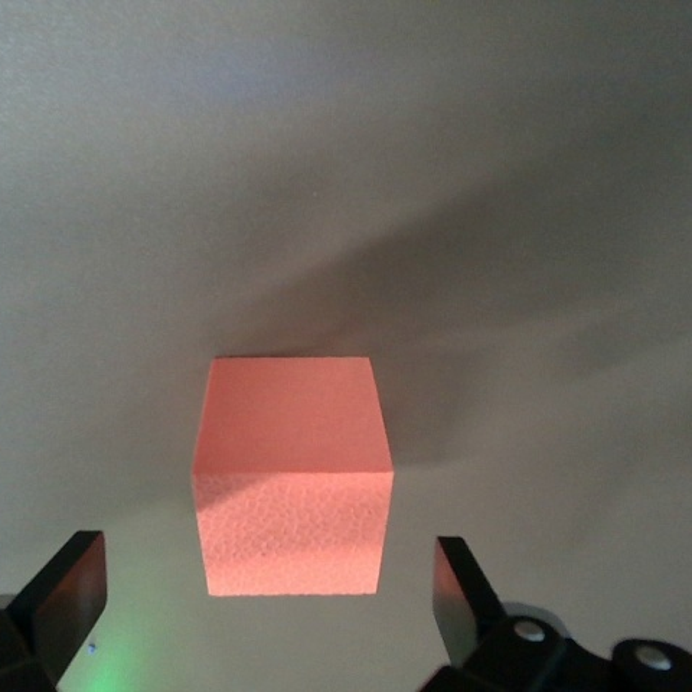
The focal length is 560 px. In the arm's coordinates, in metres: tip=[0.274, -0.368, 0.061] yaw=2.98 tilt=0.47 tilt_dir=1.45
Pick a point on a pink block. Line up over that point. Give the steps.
Pink block: pixel (293, 475)
Going straight down, the gripper lands at: (271, 533)
Offset right in the picture ≈ 0.008 m
Offset up in the picture ≈ 0.025 m
Picture right, in the arm's axes = (cos(yaw), sin(yaw)) = (cos(2.98), sin(2.98)) = (-0.987, 0.161)
Picture up, in the arm's axes = (-sin(yaw), cos(yaw)) = (-0.161, -0.987)
Move = offset right × picture right + offset up × picture up = 0.008 × (-0.987, 0.161) + 0.025 × (-0.161, -0.987) = (-0.012, -0.023) m
Target = tip + move = (0.274, -0.368) + (-0.012, -0.023) = (0.262, -0.391) m
Length of the move = √((-0.012)² + (-0.023)²) = 0.026 m
Lined up to begin with (within 0.02 m)? 0.026 ≥ 0.02, so no
